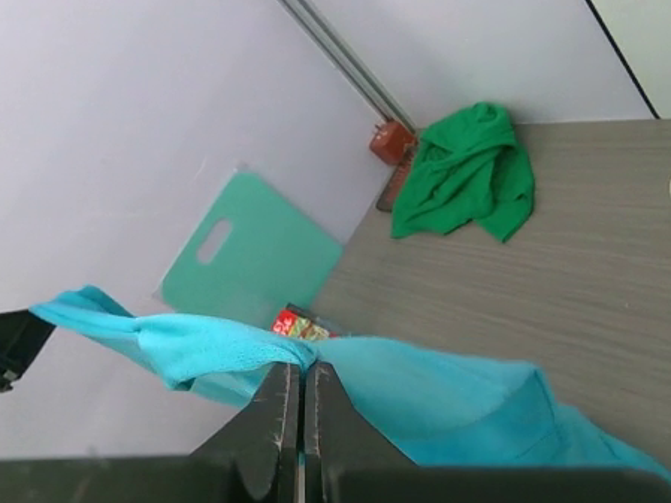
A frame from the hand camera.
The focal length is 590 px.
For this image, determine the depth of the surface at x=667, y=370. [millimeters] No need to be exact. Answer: 586
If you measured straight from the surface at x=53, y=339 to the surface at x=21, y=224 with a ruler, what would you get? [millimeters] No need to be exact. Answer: 170
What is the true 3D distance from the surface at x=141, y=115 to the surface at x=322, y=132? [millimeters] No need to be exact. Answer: 314
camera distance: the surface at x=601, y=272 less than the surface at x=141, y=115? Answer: yep
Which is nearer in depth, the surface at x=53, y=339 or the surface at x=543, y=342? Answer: surface at x=543, y=342
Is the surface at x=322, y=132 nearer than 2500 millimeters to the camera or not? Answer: yep
